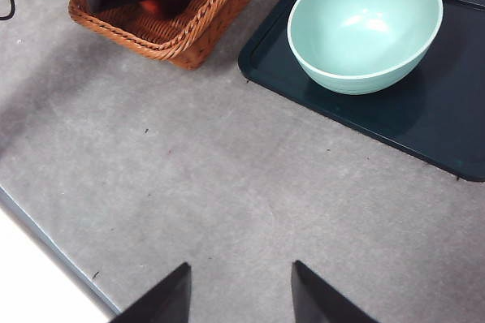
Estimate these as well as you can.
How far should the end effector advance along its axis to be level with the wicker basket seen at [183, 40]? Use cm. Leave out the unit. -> 26.8
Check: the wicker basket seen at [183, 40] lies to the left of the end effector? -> Yep
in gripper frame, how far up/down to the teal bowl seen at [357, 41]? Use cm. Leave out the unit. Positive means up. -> 7.4
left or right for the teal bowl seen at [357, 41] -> right
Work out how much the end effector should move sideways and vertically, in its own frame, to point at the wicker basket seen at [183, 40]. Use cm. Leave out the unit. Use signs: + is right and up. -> -5.3, 7.5
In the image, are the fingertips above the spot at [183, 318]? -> Yep
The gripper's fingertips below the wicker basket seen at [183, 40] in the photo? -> Yep
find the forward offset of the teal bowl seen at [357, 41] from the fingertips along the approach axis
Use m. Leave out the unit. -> 0.271
